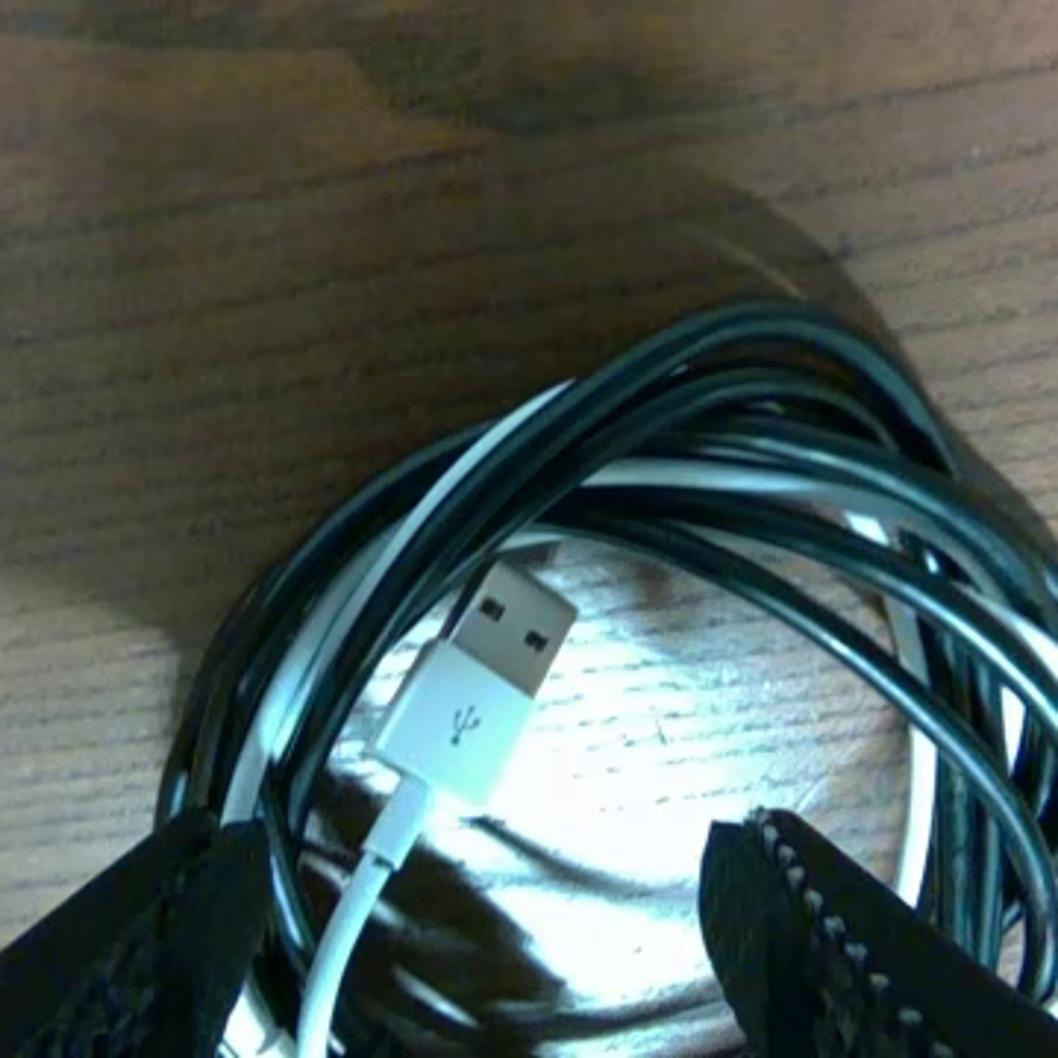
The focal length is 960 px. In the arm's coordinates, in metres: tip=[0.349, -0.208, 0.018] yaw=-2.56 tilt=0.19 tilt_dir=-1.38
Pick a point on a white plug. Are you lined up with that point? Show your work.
White plug: pixel (489, 662)
Spot straight below the gripper: (476, 843)
Gap right in the picture ≈ 0.001 m
Gap up in the picture ≈ 0.018 m
Picture right, in the arm's axes = (cos(yaw), sin(yaw)) = (cos(-2.56), sin(-2.56)) = (-0.836, -0.549)
Picture up, in the arm's axes = (-sin(yaw), cos(yaw)) = (0.549, -0.836)
Move = gap right × picture right + gap up × picture up = 0.001 × (-0.836, -0.549) + 0.018 × (0.549, -0.836) = (0.009, -0.016) m
Goal = tip + move = (0.349, -0.208) + (0.009, -0.016) = (0.358, -0.224) m
Distance to move = √(0.009² + (-0.016)²) = 0.018 m
Lined up (within 0.02 m)? 0.018 < 0.02, so yes
